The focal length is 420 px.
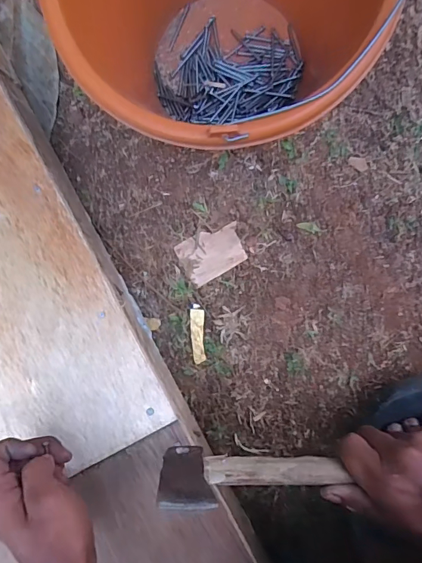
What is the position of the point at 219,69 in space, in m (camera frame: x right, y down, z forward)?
(0.009, -0.222, 0.442)

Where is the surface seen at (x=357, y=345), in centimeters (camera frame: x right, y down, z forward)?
(15.4, 6.7, 44.3)

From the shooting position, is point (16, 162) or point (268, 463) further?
point (16, 162)

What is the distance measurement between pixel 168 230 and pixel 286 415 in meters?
0.237

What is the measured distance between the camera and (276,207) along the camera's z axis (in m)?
0.448

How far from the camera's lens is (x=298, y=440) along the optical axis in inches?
17.72

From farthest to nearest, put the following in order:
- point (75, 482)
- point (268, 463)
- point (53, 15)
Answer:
1. point (75, 482)
2. point (268, 463)
3. point (53, 15)

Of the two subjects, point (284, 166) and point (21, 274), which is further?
point (284, 166)

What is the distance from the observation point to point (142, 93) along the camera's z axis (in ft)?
1.467

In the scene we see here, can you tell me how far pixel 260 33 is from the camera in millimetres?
442

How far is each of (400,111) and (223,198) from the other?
204mm

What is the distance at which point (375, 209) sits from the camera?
441 mm

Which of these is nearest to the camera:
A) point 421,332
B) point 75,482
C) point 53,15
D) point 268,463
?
point 53,15

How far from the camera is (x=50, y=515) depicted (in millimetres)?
314

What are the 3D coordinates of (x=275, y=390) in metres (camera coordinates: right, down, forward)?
(0.070, 0.118, 0.455)

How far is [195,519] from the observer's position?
389mm

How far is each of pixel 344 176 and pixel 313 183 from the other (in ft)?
0.110

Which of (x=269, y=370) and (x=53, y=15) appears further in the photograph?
(x=269, y=370)

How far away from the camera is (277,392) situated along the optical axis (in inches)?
17.91

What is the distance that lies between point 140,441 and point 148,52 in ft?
1.313

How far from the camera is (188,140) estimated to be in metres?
0.295

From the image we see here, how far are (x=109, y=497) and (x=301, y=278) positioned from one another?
285 millimetres

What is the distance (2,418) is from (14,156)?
253 millimetres
